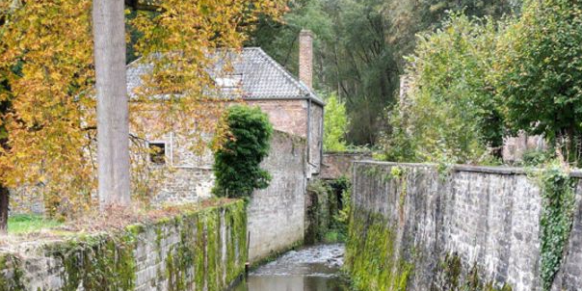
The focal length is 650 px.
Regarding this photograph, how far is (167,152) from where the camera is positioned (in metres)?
23.1

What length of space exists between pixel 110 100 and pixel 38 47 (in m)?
1.79

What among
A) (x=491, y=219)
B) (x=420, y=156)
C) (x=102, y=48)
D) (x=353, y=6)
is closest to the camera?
(x=491, y=219)

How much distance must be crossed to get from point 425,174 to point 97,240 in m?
6.66

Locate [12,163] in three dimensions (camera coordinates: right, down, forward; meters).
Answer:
(-4.76, 0.30, 10.84)

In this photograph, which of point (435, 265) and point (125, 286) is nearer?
point (125, 286)

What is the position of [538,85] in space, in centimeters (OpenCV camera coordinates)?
(476, -116, 1270)

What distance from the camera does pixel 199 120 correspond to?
42.6 feet

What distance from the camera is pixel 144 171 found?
13.9m

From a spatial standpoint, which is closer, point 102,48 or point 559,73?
point 102,48

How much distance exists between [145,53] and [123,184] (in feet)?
9.59

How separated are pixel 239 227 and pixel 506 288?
10934 millimetres

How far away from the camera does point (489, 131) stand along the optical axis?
1633 cm

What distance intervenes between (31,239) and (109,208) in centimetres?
254

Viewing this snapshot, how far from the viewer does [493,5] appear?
98.0ft

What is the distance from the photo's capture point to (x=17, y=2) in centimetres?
956

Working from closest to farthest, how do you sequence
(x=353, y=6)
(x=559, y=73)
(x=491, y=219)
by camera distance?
(x=491, y=219) < (x=559, y=73) < (x=353, y=6)

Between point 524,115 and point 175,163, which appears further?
point 175,163

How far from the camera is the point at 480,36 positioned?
2110 centimetres

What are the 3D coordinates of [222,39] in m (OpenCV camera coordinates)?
(-1.37, -2.09, 12.78)

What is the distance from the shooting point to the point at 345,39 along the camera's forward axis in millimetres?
44969

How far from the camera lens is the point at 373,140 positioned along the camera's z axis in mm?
46961

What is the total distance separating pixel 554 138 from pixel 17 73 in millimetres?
11390
